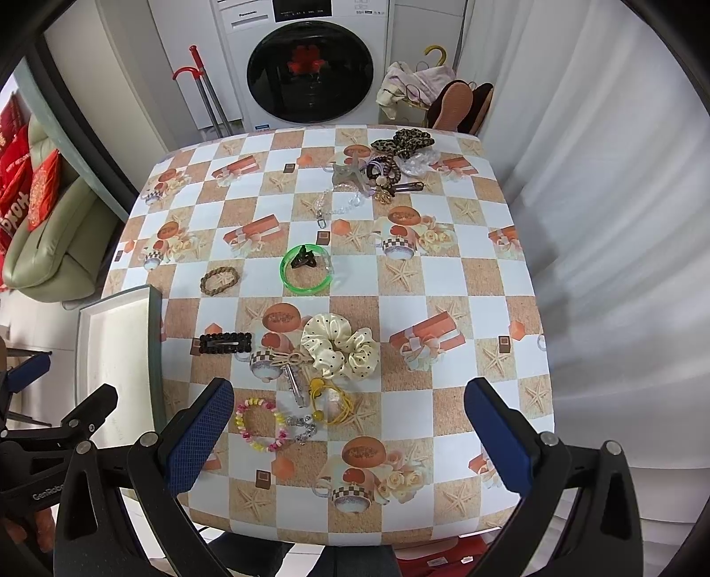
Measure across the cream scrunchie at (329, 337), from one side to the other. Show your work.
Physical size: about 7.1 cm
Edge pixels: (326, 378), (350, 324)
Apparent size = sqrt((350 - 326)^2 + (378 - 324)^2) = 59 px
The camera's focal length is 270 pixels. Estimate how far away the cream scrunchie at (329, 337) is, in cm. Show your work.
Depth = focal length * physical size / apparent size = 270 * 7.1 / 59 = 32.5 cm
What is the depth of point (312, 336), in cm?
32.8
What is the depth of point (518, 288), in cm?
37.3
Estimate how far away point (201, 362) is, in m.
0.339
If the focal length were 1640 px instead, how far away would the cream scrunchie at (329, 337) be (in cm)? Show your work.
Depth = focal length * physical size / apparent size = 1640 * 7.1 / 59 = 197.4 cm
